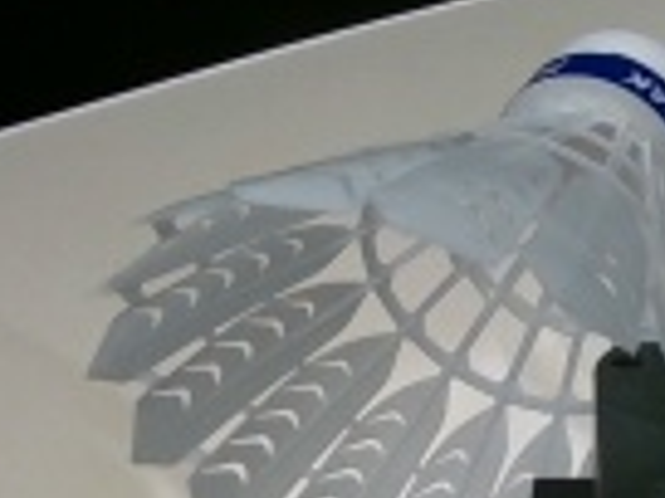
I want to know how far the spot at pixel (x=550, y=36) is from the camera.
approx. 12.0 inches
From the camera's point of view, is the spot at pixel (x=114, y=495) or the spot at pixel (x=61, y=119) farther away?
the spot at pixel (x=114, y=495)
Give me the range from the camera to the spot at pixel (x=80, y=334).
approx. 12.6 inches
Estimate how far the spot at pixel (x=550, y=36) lies from the spot at pixel (x=70, y=183) in the physical scene.
approx. 5.2 inches
Which of these is closer to the viewer: the spot at pixel (x=618, y=490) or the spot at pixel (x=70, y=183)?
the spot at pixel (x=618, y=490)
Checking: how far is the spot at pixel (x=17, y=256) from my camera right now?
approx. 11.6 inches
